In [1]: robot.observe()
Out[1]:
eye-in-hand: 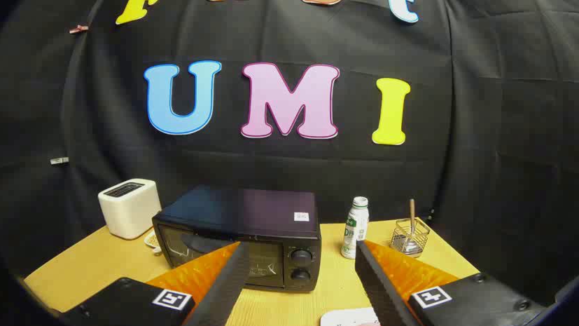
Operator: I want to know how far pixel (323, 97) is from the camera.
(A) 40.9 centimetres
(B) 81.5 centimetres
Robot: B
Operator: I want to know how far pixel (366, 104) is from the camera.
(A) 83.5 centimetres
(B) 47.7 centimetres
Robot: A
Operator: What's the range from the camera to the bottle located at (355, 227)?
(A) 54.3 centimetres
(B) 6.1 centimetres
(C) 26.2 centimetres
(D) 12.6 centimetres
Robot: A
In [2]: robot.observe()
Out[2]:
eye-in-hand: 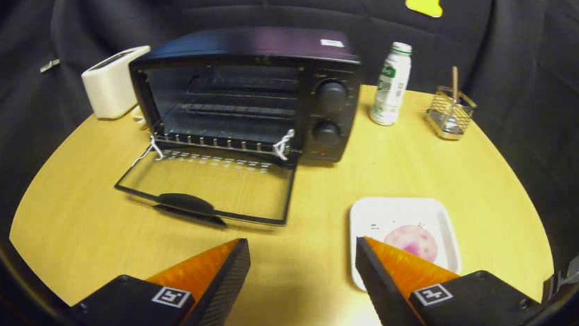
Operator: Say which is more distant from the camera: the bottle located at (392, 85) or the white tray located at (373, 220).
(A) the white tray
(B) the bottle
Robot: B
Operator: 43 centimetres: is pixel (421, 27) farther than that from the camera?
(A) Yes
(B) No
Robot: A
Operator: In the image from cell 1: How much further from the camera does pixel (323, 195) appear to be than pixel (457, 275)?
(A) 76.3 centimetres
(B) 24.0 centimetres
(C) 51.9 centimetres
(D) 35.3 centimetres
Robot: C
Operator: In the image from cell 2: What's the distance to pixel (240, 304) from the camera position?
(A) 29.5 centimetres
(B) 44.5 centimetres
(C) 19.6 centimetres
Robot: C
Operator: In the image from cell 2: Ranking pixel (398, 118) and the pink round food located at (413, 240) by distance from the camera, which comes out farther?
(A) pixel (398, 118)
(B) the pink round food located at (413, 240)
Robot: A
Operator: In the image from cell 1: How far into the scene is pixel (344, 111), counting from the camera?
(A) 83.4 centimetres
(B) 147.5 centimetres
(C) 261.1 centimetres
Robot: A
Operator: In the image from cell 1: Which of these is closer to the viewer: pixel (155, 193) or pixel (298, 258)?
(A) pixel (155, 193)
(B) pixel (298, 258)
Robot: B
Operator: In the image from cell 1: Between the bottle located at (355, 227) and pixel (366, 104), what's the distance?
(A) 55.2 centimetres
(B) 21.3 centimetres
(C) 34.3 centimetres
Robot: A
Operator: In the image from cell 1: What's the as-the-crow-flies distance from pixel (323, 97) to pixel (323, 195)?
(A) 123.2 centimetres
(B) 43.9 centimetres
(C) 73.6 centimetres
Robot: B
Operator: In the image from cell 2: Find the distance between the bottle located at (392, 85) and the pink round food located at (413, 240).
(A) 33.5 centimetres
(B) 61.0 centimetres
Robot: A
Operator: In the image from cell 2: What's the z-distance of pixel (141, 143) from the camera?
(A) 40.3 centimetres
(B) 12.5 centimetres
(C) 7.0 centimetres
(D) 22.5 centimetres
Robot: A
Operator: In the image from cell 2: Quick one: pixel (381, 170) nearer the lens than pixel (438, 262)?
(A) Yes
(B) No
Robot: B
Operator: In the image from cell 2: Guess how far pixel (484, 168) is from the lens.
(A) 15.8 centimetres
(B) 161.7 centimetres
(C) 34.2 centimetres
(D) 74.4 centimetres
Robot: C
